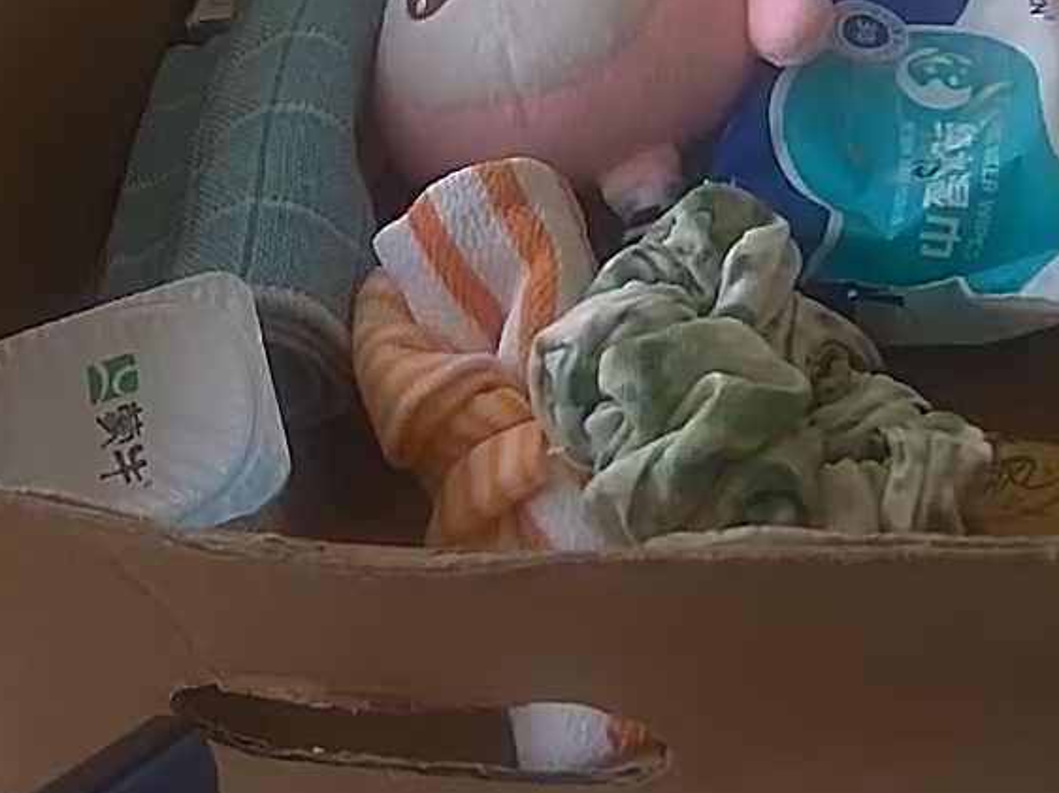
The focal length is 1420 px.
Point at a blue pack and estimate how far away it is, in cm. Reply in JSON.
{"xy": [929, 151], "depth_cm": 28.9}
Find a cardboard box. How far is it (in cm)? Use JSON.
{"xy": [856, 703], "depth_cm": 17.9}
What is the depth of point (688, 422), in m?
0.213
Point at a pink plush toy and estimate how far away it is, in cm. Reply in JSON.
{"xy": [583, 23], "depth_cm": 28.5}
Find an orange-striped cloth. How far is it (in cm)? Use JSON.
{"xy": [488, 253], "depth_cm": 25.6}
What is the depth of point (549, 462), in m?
0.240
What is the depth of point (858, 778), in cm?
19.7
